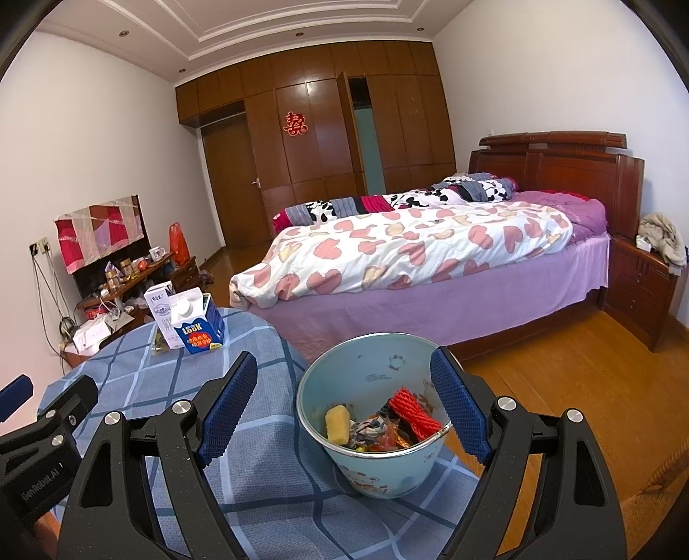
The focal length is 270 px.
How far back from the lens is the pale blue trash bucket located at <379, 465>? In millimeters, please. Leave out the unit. 238
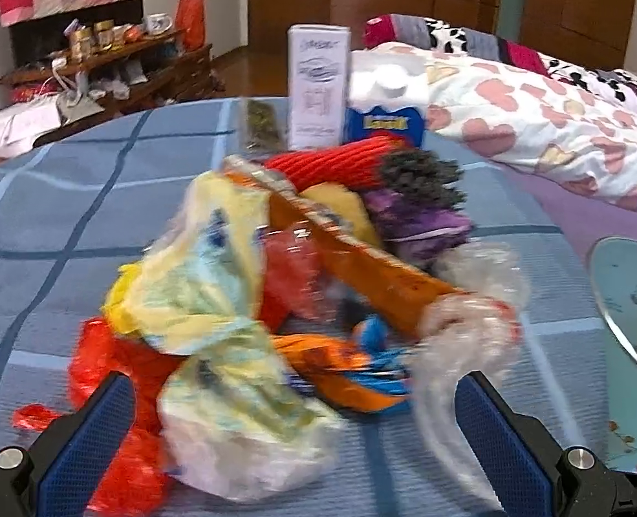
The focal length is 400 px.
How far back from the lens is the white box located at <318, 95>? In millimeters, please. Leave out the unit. 367
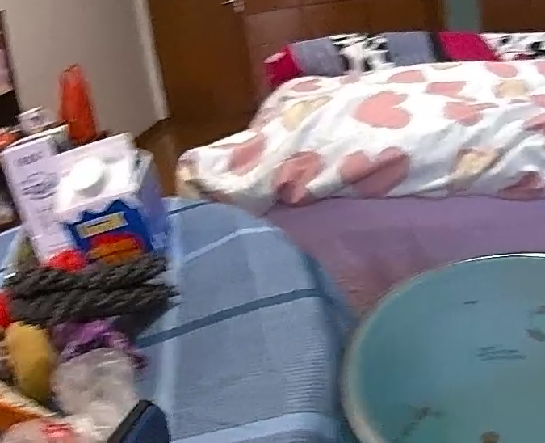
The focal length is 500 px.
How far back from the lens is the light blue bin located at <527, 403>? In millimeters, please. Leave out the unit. 358
